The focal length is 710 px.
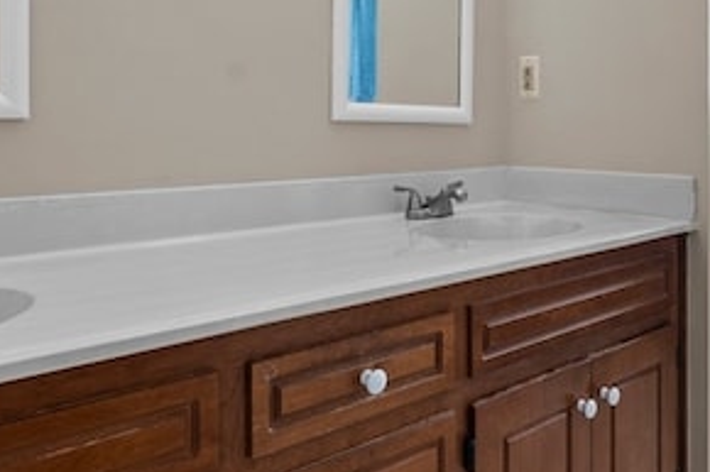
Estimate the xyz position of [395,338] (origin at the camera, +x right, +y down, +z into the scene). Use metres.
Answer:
(0.06, 0.15, 1.10)

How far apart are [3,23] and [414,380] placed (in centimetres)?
91

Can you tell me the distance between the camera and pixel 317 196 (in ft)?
5.39

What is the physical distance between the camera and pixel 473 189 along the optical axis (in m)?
2.01

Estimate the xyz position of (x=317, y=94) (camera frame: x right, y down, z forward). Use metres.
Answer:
(-0.09, -0.34, 1.63)

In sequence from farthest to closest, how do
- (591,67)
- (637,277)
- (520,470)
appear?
(591,67)
(637,277)
(520,470)

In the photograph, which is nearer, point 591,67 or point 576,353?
point 576,353

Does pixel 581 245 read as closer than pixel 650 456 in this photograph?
Yes

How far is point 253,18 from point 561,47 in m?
0.91

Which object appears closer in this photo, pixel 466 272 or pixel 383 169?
pixel 466 272

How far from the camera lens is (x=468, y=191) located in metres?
2.00

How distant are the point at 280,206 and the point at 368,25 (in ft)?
1.71

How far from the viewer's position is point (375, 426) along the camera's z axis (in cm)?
109

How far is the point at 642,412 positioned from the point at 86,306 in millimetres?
1240

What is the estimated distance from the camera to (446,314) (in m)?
1.17

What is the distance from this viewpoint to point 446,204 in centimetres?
178

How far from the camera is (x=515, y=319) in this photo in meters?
1.29

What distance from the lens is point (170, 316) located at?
0.87m

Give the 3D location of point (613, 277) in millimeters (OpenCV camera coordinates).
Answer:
(543, 82, 1493)

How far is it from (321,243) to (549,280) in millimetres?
442

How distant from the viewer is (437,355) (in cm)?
117

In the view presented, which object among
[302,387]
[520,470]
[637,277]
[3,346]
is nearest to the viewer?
[3,346]

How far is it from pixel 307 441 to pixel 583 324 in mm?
685
